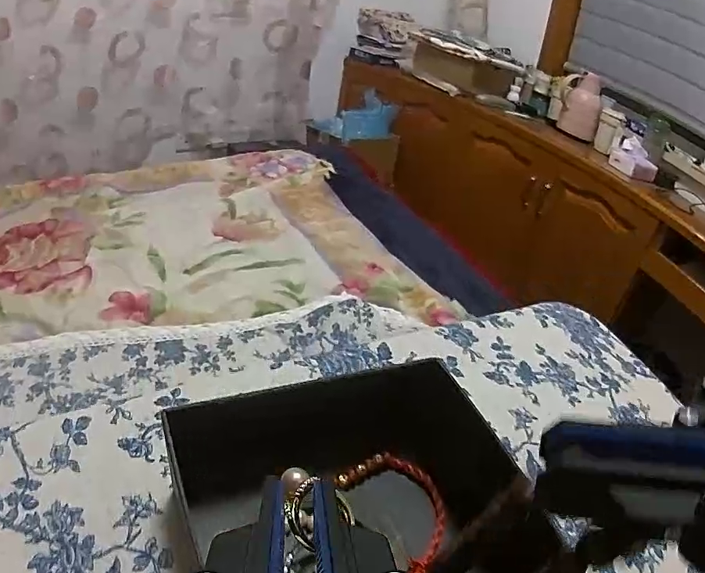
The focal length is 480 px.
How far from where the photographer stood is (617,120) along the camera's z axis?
1342 millimetres

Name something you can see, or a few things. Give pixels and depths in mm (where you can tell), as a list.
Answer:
- cluttered wooden counter (574,169): 1284 mm
- gold ring (294,513)
- floral quilt (82,263): 794 mm
- red cord bracelet (418,474)
- black open box (223,450): 185 mm

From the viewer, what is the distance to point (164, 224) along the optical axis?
955 millimetres

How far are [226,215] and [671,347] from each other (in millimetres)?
1421

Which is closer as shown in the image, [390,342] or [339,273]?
[390,342]

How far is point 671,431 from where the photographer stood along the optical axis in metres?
0.112

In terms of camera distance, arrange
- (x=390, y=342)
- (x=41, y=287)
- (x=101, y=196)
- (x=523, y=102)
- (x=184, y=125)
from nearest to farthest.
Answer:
(x=390, y=342), (x=41, y=287), (x=101, y=196), (x=523, y=102), (x=184, y=125)

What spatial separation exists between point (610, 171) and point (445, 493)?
4.265ft

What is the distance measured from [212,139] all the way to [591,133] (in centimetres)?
147.4

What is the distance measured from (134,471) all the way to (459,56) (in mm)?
1703

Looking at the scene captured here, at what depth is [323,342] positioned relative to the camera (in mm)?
620

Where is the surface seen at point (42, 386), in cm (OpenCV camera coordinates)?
(-37.8, 11.0, 49.1)

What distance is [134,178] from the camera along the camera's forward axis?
1103mm

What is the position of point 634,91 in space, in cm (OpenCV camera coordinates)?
(104.9, -76.8, 146.5)

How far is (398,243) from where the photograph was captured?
3.478ft

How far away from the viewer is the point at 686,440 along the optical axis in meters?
0.106

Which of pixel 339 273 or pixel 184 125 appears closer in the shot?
pixel 339 273

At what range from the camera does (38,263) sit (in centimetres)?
77.3
